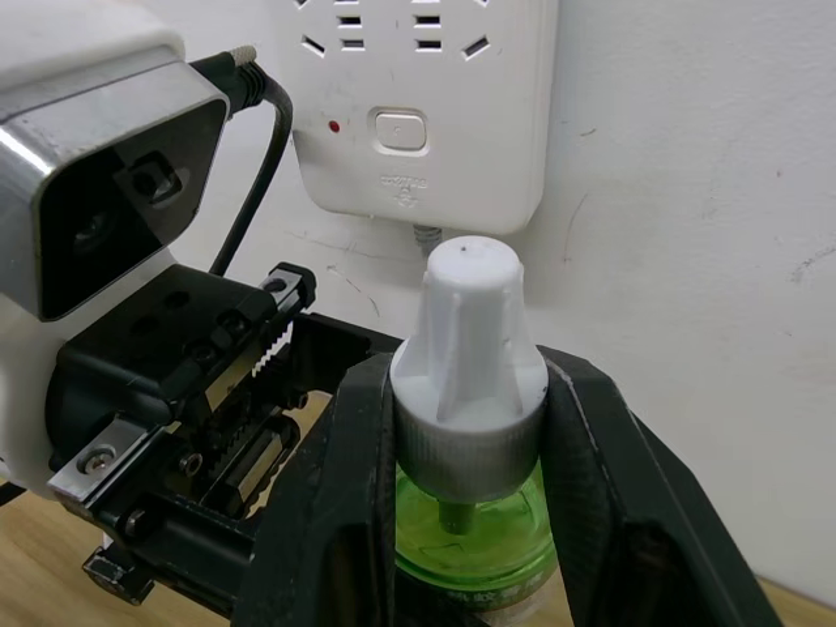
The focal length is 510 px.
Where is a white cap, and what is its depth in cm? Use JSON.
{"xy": [468, 378], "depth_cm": 7.6}
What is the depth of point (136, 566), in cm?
10.2
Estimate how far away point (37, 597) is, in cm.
26.8
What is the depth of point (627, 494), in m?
0.060
